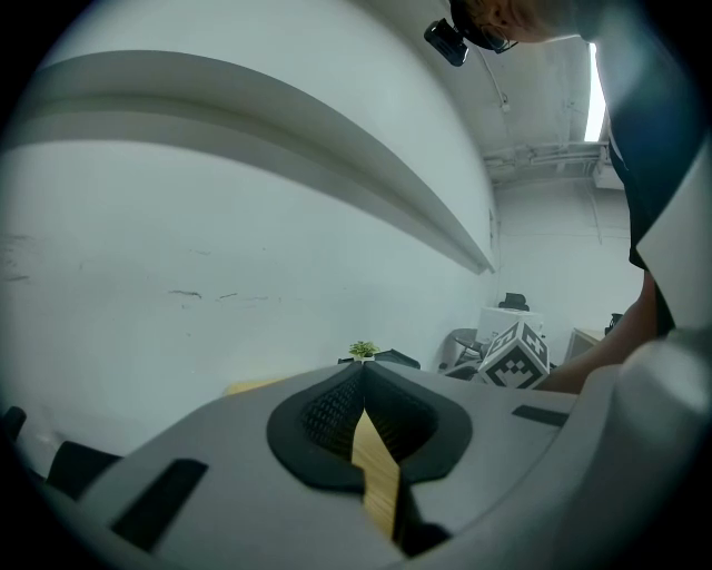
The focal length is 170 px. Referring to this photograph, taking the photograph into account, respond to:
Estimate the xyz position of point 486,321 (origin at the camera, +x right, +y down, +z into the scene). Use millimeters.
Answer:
(840, 253, 932)

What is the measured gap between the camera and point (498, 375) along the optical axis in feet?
0.489

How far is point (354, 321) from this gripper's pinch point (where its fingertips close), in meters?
0.523

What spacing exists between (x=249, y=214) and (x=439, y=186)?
0.776 meters

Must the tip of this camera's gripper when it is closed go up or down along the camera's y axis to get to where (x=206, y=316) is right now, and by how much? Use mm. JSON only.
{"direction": "down", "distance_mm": 28}

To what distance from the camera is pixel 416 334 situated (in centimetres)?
94.7

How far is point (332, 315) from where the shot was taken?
55.7 centimetres

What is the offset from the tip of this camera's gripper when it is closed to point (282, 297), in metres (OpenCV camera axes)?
(-0.221, -0.011, 0.334)

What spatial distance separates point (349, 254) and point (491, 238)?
2.214 metres

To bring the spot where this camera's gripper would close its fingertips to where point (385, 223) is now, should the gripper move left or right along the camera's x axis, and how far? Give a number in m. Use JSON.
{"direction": "right", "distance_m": 0.107}

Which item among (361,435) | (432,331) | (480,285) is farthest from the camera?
(480,285)

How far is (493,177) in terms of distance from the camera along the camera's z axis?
206.9 centimetres

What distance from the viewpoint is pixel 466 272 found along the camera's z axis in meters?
1.534

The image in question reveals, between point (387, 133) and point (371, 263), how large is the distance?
46.2cm

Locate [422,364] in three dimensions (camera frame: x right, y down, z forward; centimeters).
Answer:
(44.3, 57.1, 106.1)

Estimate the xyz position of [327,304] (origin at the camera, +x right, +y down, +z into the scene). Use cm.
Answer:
(-10.1, 7.1, 54.2)

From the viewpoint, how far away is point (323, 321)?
536mm

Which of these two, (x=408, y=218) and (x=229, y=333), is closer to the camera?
(x=229, y=333)

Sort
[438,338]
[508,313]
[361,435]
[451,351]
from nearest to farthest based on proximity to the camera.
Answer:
[361,435] → [508,313] → [438,338] → [451,351]

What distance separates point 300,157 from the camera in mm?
423

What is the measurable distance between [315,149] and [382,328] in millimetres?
736

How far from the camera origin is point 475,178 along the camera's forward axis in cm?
125.5

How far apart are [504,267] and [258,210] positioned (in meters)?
3.213

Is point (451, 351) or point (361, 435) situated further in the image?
point (451, 351)

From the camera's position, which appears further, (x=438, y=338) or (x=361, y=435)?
(x=438, y=338)

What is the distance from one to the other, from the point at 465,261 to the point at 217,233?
1.804 meters

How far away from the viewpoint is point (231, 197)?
0.328 m
